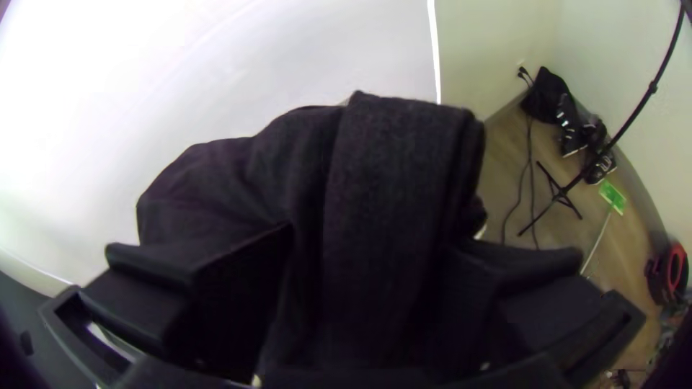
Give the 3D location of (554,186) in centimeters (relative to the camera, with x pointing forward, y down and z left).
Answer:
(95.2, 11.4, -108.8)

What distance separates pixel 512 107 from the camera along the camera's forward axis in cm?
116.3

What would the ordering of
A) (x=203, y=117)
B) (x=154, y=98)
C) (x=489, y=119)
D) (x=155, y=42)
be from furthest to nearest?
(x=489, y=119) > (x=203, y=117) > (x=154, y=98) > (x=155, y=42)

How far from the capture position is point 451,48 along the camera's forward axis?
0.619 metres

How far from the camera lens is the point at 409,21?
19.52 inches

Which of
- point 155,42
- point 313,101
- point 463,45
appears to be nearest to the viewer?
point 155,42

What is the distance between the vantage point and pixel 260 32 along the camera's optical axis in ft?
1.257

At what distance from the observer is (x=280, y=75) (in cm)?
47.0

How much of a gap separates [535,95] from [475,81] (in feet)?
1.942

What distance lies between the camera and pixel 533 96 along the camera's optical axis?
1034 millimetres

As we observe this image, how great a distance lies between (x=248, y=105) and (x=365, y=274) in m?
0.486

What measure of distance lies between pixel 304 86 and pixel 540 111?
129.2 centimetres

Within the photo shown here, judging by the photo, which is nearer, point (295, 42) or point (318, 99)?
point (295, 42)

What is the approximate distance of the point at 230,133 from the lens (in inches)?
20.04

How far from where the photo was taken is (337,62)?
0.507 m

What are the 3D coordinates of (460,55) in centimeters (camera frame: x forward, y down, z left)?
(65.5, -34.1, -35.1)

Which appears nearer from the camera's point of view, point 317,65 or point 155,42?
point 155,42

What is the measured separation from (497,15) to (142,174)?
1.117 m

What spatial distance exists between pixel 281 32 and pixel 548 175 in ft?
4.423

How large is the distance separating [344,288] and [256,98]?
18.84 inches

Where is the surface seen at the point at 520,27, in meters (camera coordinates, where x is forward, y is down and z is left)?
(0.660, -0.528, -0.662)

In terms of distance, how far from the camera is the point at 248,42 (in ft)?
1.270

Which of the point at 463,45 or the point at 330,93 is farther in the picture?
the point at 463,45
